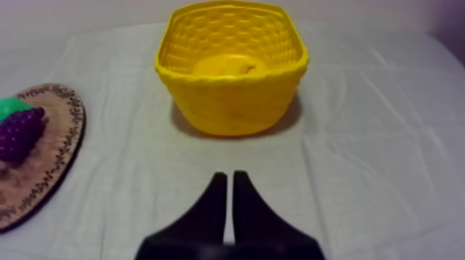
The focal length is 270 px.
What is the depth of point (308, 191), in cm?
29.2
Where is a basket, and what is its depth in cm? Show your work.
Position in the image: (235, 104)
Edge pixels: (154, 68), (306, 68)
Size in the image = 306 - 154 = 152 px
Physical size ≈ 16.6 cm
Distance from the camera = focal length · physical size / size in the image = 270 · 16.6 / 152 = 29.5 cm
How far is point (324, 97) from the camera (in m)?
0.399
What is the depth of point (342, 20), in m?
0.592
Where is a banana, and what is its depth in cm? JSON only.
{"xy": [225, 66], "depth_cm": 45.1}
